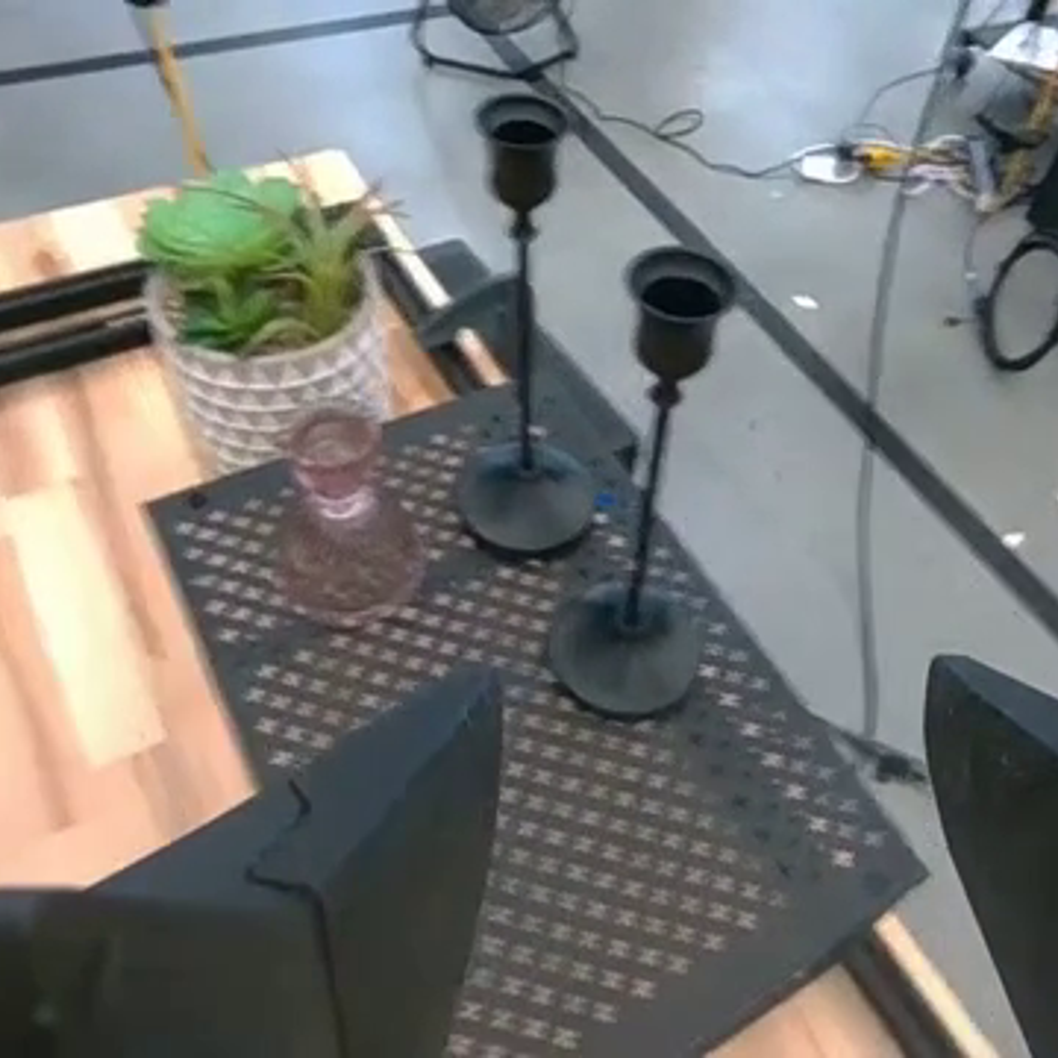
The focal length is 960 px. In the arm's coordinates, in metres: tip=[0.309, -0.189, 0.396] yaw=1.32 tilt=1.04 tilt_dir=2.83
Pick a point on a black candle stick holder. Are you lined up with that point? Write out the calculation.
Black candle stick holder: at (527, 489)
Where the gripper would land if lowered vertically: below the picture
Gap right in the picture ≈ -0.034 m
Gap up in the picture ≈ 0.251 m
Picture right, in the arm's axes = (cos(yaw), sin(yaw)) = (cos(1.32), sin(1.32)) = (0.248, 0.969)
Picture up, in the arm's axes = (-sin(yaw), cos(yaw)) = (-0.969, 0.248)
Move = gap right × picture right + gap up × picture up = -0.034 × (0.248, 0.969) + 0.251 × (-0.969, 0.248) = (-0.252, 0.029) m
Goal = tip + move = (0.309, -0.189) + (-0.252, 0.029) = (0.057, -0.160) m
Distance to move = √((-0.252)² + 0.029²) = 0.254 m
Lined up (within 0.02 m)? 0.254 ≥ 0.02, so no
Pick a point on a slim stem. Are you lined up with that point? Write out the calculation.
Slim stem: at (662, 395)
Where the gripper would land if lowered vertically: below the picture
Gap right in the picture ≈ 0.009 m
Gap up in the picture ≈ 0.162 m
Picture right, in the arm's axes = (cos(yaw), sin(yaw)) = (cos(1.32), sin(1.32)) = (0.248, 0.969)
Picture up, in the arm's axes = (-sin(yaw), cos(yaw)) = (-0.969, 0.248)
Move = gap right × picture right + gap up × picture up = 0.009 × (0.248, 0.969) + 0.162 × (-0.969, 0.248) = (-0.155, 0.049) m
Goal = tip + move = (0.309, -0.189) + (-0.155, 0.049) = (0.154, -0.140) m
Distance to move = √((-0.155)² + 0.049²) = 0.163 m
Lined up (within 0.02 m)? 0.163 ≥ 0.02, so no
